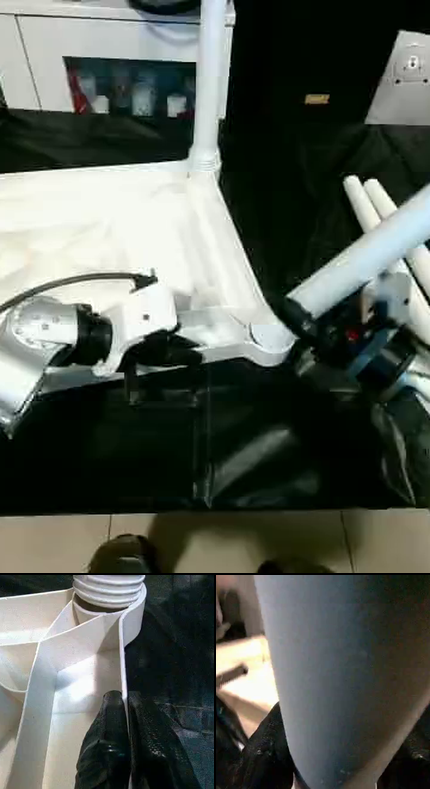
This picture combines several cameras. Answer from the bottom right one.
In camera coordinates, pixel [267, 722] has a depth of 73mm.
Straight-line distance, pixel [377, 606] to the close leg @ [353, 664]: 13mm.
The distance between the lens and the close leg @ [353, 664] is 40mm.
